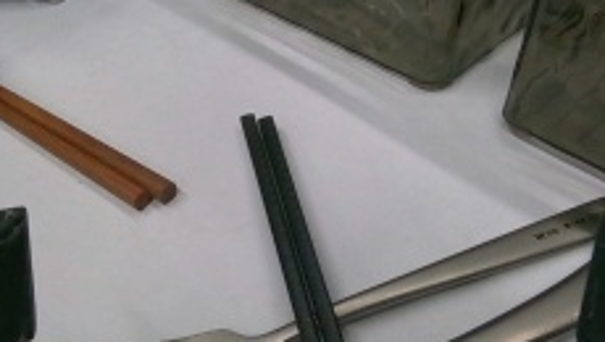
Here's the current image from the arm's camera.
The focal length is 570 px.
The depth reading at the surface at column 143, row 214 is 20.5 cm.
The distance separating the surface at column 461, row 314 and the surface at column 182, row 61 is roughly 17.5 cm.
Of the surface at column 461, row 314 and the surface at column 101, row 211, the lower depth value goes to the surface at column 461, row 314.
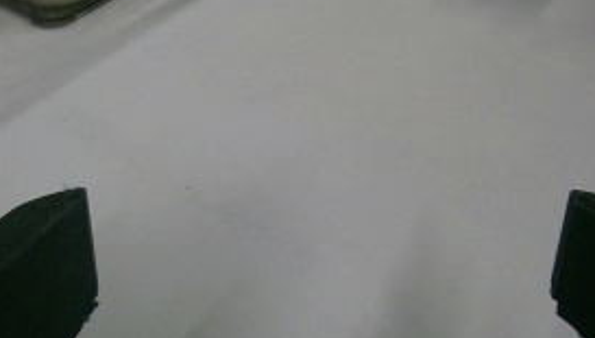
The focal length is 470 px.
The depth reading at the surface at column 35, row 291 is 6.8 cm.
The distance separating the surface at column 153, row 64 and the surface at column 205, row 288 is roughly 10.4 cm.
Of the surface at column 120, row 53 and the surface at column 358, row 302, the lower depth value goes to the surface at column 358, row 302.
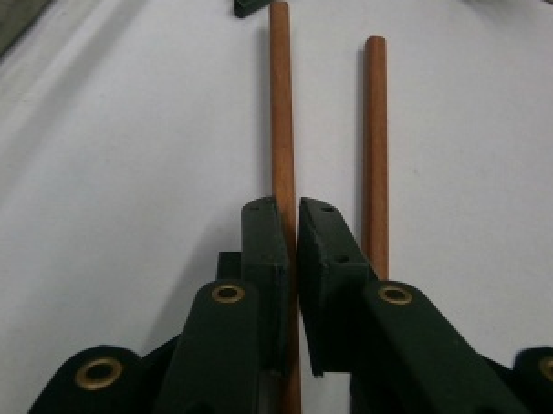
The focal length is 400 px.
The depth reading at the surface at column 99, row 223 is 11.1 cm.
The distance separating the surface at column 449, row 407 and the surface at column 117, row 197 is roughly 10.0 cm.
